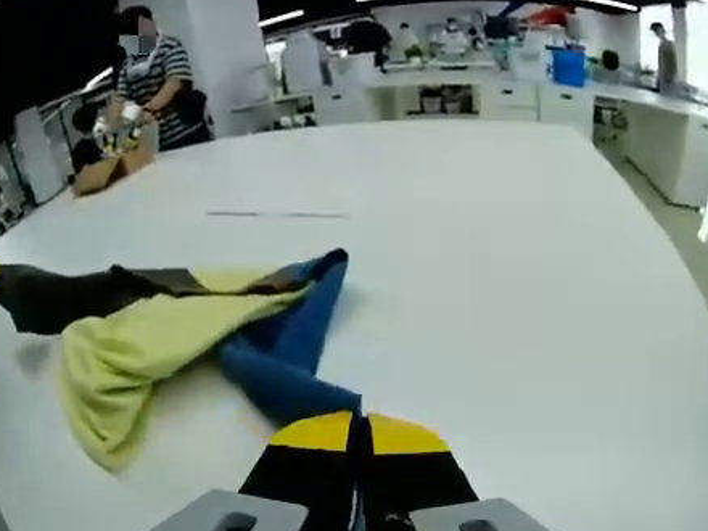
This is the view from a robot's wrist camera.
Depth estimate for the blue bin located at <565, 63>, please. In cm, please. Looks like 168.7 centimetres.
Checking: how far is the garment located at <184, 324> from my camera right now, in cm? It's roughly 27.7 centimetres from the lens.
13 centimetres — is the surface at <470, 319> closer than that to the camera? Nope
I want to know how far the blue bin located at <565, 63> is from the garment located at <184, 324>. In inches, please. It comes to 100.5 inches.
